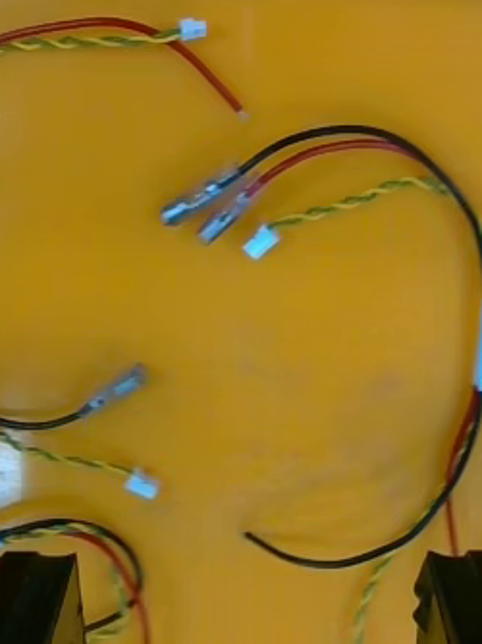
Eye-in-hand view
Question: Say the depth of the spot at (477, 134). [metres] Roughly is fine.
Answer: ~0.17 m

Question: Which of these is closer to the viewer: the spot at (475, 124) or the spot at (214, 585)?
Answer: the spot at (475, 124)

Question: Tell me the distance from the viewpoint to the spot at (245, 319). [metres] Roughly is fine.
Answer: ~0.20 m

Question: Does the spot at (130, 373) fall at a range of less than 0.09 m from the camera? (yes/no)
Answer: no

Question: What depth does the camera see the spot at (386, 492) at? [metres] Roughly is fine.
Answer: ~0.22 m

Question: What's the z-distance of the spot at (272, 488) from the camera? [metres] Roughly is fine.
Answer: ~0.22 m

